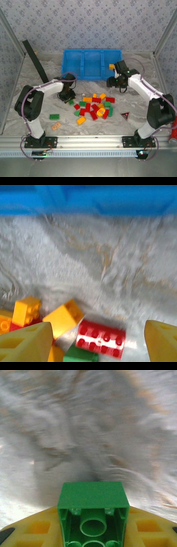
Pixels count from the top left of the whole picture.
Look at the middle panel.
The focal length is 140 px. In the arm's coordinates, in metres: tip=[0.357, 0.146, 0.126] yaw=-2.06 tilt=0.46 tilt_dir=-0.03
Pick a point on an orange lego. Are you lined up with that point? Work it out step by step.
Orange lego: pixel (64, 317)
Going straight down, the gripper lands at: (115, 296)
Offset right in the picture ≈ -0.061 m
Offset up in the picture ≈ -0.021 m
Picture right, in the arm's axes = (cos(yaw), sin(yaw)) = (cos(-2.06), sin(-2.06)) = (-0.470, -0.883)
Picture up, in the arm's axes = (-sin(yaw), cos(yaw)) = (0.883, -0.470)
Move = offset right × picture right + offset up × picture up = -0.061 × (-0.470, -0.883) + (-0.021) × (0.883, -0.470) = (0.010, 0.064) m
Target = tip + move = (0.357, 0.146) + (0.010, 0.064) = (0.367, 0.210) m
Length of the move = √(0.010² + 0.064²) = 0.065 m
Lined up (within 0.02 m)? 0.065 ≥ 0.02, so no
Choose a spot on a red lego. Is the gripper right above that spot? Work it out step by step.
Red lego: pixel (101, 338)
Going straight down, the gripper lands at: (115, 296)
Offset right in the picture ≈ -0.018 m
Offset up in the picture ≈ -0.051 m
Picture right, in the arm's axes = (cos(yaw), sin(yaw)) = (cos(-2.06), sin(-2.06)) = (-0.470, -0.883)
Picture up, in the arm's axes = (-sin(yaw), cos(yaw)) = (0.883, -0.470)
Move = offset right × picture right + offset up × picture up = -0.018 × (-0.470, -0.883) + (-0.051) × (0.883, -0.470) = (-0.037, 0.040) m
Target = tip + move = (0.357, 0.146) + (-0.037, 0.040) = (0.320, 0.186) m
Length of the move = √((-0.037)² + 0.040²) = 0.054 m
Lined up (within 0.02 m)? 0.054 ≥ 0.02, so no
